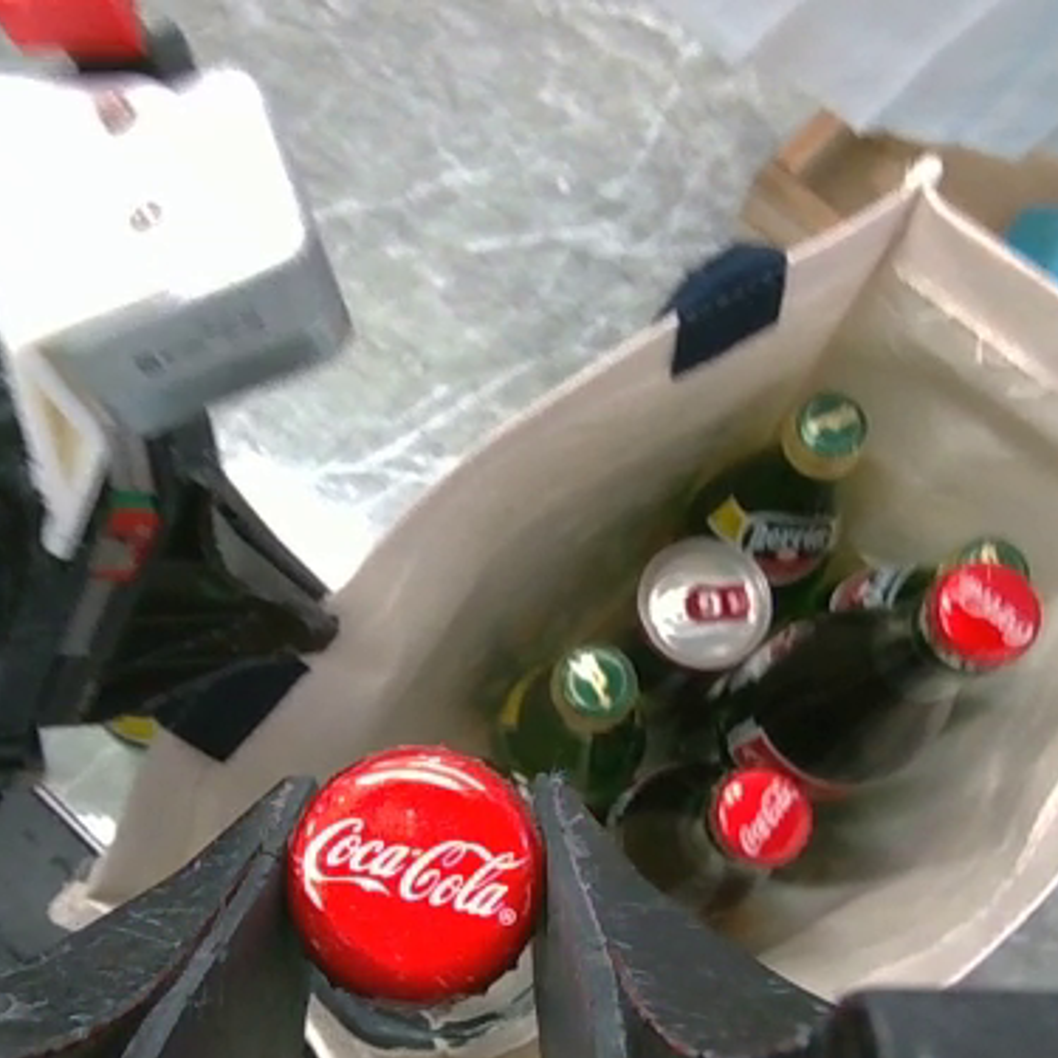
<question>I need to know which of the silver can at pixel (706, 593) and the Coca-Cola bottle at pixel (844, 692) is farther from the camera.</question>
<answer>silver can</answer>
<question>I'm wondering how far the bag at pixel (1025, 424) is from the silver can at pixel (706, 593). Measure in cm. A rough figure will do.</question>
<answer>13</answer>
<question>Depth to the cola bottle at pixel (768, 506), please. Measure in cm. A rough figure will do.</question>
<answer>43</answer>
<question>the silver can at pixel (706, 593) how wide
Measure in cm. A rough figure will do.</question>
<answer>5</answer>
